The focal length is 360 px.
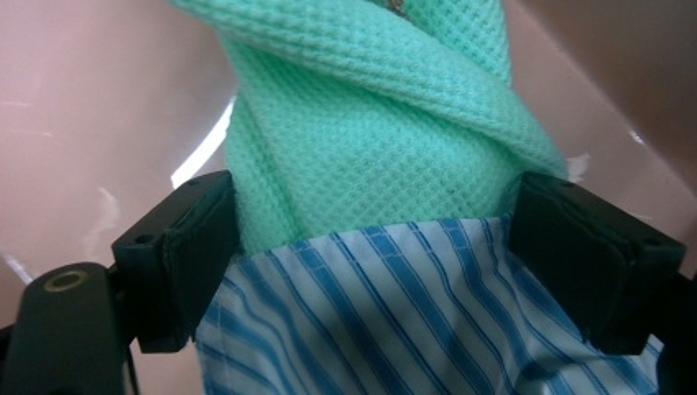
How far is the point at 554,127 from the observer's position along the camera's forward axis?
0.10 meters

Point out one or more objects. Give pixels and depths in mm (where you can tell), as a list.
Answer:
- blue-and-white striped cloth [393, 311]
- green cloth [370, 124]: 85 mm

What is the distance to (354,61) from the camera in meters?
0.07

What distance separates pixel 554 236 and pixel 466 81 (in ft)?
0.13

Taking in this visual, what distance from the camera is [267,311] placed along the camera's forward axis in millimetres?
92

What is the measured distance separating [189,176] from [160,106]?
0.02 m

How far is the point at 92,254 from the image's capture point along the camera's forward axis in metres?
0.12

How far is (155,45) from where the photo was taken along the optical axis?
0.11 m

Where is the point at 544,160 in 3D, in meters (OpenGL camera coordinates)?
(0.049, 0.009, -0.088)

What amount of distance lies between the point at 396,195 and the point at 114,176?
0.10 m

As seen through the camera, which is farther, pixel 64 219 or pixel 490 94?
pixel 64 219

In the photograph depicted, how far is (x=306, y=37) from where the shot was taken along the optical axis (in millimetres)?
73

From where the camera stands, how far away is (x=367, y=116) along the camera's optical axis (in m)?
0.09

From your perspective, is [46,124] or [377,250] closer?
[377,250]

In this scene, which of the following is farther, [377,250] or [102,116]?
[102,116]

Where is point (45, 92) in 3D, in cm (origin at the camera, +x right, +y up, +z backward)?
(-9.8, 3.4, -11.5)

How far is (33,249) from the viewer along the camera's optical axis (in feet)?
0.41
